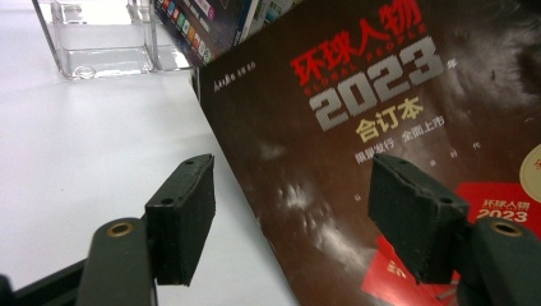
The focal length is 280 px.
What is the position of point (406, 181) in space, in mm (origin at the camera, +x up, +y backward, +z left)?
(-8, -80, -40)

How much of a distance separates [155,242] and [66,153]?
0.596 ft

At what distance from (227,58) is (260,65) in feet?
0.077

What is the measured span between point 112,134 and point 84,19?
0.184 meters

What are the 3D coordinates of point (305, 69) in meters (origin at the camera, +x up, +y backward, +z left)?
(0.053, -0.175, -0.023)

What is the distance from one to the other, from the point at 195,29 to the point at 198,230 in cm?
25.5

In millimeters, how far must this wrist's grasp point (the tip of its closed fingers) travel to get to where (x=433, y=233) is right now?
56

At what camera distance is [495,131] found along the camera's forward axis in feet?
0.532

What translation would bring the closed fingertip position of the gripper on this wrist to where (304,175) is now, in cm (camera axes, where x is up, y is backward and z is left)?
(-0.7, -6.7, -1.3)

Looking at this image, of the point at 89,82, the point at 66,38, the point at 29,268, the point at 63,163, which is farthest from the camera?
the point at 66,38

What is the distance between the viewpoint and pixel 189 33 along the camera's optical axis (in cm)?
29.1

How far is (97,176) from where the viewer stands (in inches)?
7.57

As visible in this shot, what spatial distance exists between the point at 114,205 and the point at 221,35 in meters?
0.165

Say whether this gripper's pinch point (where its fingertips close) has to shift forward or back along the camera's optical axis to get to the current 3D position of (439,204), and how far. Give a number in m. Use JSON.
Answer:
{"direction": "back", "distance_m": 0.047}

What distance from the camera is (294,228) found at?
0.591ft

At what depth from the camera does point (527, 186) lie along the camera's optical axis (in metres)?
0.157

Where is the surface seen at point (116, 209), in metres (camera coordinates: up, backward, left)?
(-0.037, -0.181, 0.101)

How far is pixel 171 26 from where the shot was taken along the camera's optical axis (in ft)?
1.047

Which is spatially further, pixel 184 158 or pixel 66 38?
pixel 66 38

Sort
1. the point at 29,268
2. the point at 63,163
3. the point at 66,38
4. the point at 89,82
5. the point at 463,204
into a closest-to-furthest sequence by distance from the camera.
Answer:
the point at 463,204, the point at 29,268, the point at 63,163, the point at 89,82, the point at 66,38

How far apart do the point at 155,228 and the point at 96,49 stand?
0.956ft

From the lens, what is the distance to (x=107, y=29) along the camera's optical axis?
0.307 metres

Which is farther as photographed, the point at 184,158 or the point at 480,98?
the point at 184,158

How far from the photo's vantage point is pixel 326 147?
0.178 meters

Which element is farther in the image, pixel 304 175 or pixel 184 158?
pixel 184 158

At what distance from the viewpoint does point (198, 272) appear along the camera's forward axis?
16.8 cm

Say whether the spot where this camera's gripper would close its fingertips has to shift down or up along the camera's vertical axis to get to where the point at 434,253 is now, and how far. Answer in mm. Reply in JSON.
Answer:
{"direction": "down", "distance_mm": 18}
